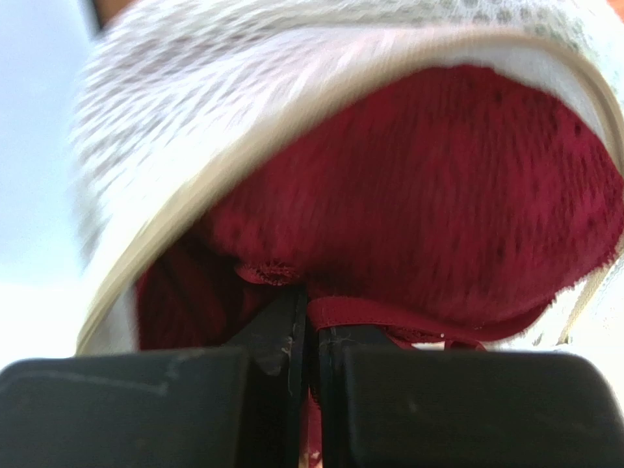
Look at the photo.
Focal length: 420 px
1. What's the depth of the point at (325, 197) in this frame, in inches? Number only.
4.2
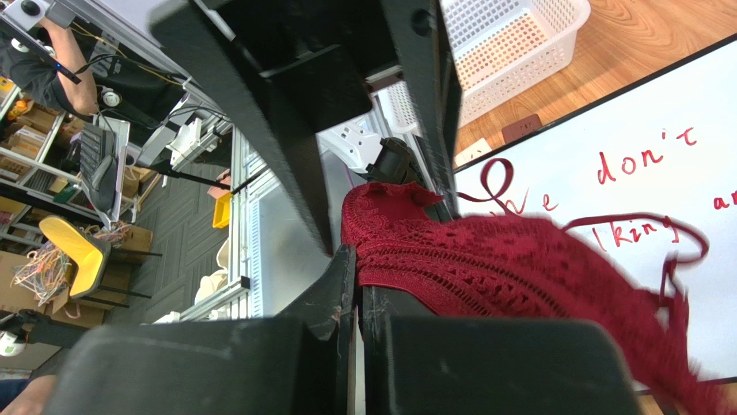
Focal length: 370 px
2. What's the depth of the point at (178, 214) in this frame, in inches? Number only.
127.8
